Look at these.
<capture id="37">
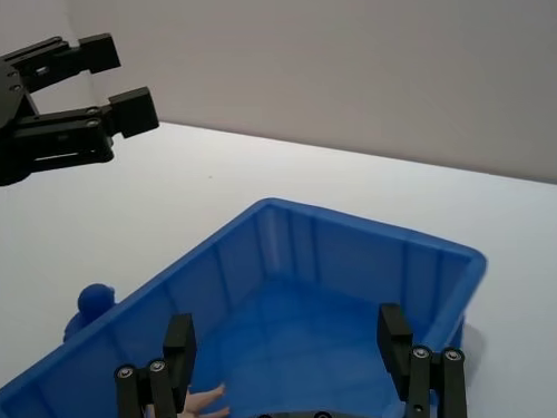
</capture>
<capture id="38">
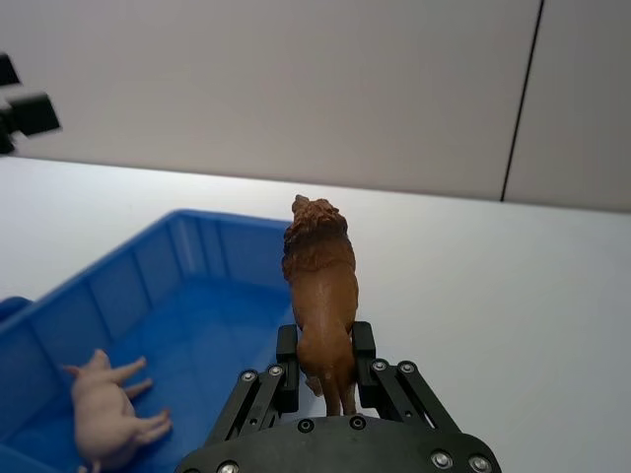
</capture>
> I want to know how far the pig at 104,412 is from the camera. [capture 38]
The depth of the pig at 104,412 is 0.226 metres.
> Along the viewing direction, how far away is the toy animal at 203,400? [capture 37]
Judging by eye, the toy animal at 203,400 is 0.251 metres from the camera.
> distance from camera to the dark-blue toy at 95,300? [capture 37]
Judging by eye, the dark-blue toy at 95,300 is 0.326 metres from the camera.
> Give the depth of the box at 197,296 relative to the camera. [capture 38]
Seen from the camera, the box at 197,296 lies at a depth of 0.369 metres.
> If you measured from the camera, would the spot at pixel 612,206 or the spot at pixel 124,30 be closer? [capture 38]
For the spot at pixel 612,206 versus the spot at pixel 124,30, closer to the camera is the spot at pixel 612,206.
